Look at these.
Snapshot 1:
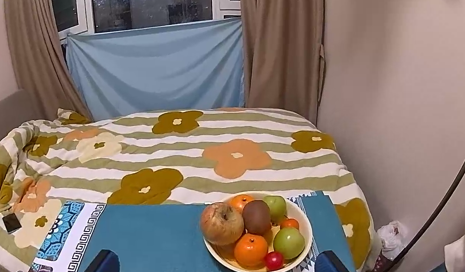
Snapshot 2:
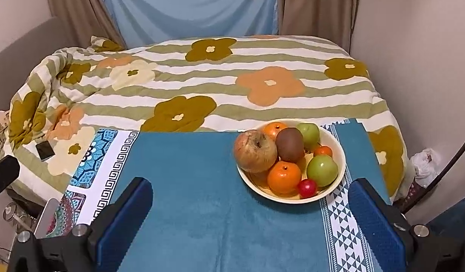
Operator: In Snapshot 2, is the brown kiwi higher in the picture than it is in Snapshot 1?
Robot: yes
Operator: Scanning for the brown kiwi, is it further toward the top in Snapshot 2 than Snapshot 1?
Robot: yes
